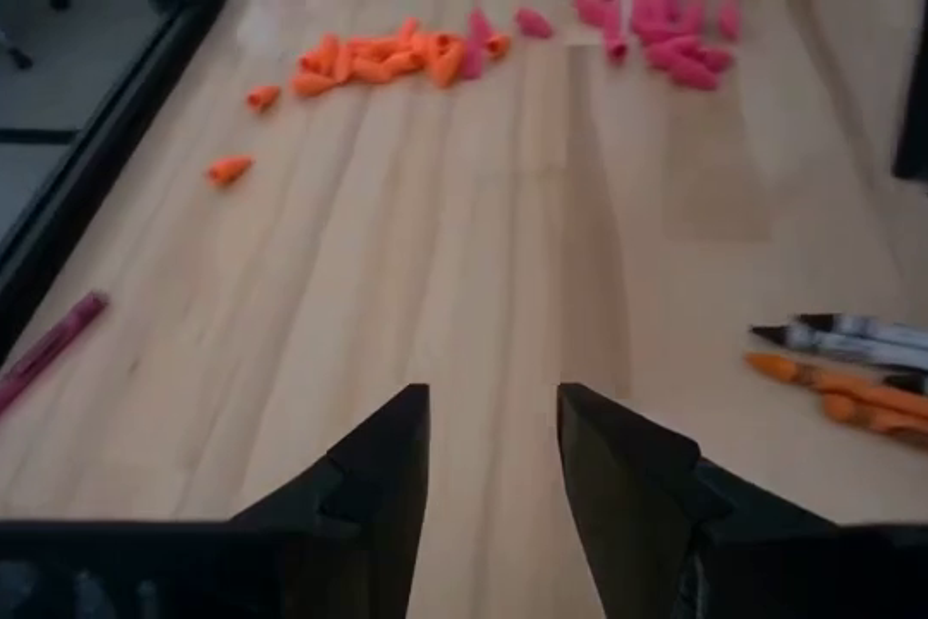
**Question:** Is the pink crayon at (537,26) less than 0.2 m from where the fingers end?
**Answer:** no

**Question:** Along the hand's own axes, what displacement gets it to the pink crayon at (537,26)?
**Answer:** 0.040 m to the right; 0.106 m up; 0.288 m forward

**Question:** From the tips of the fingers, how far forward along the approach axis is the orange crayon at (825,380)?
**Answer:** 0.086 m

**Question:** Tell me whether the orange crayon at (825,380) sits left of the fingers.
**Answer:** no

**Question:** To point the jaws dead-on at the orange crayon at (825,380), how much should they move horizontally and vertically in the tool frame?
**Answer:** 0.125 m to the right; 0.036 m down

